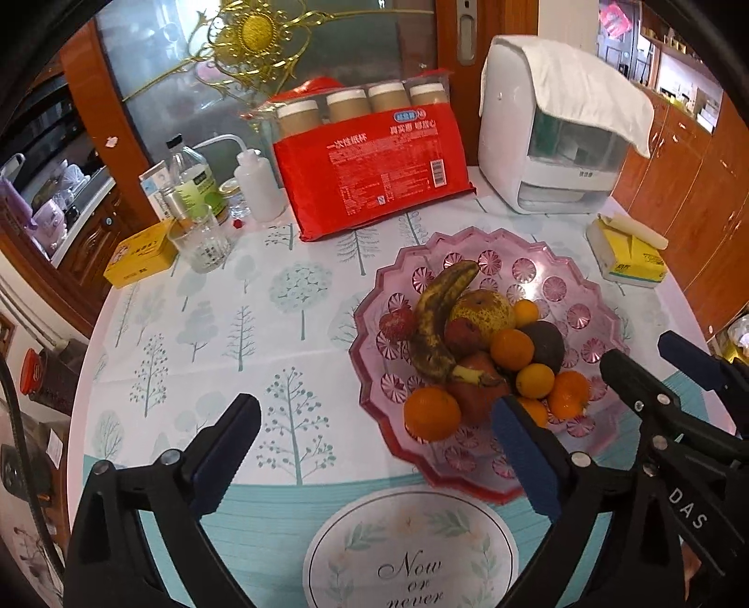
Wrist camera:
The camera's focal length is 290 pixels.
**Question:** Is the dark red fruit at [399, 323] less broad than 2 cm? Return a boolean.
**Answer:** false

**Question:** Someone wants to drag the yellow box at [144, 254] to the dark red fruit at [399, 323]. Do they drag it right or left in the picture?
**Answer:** right

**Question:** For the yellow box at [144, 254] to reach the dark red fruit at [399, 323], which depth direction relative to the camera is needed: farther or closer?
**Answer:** closer

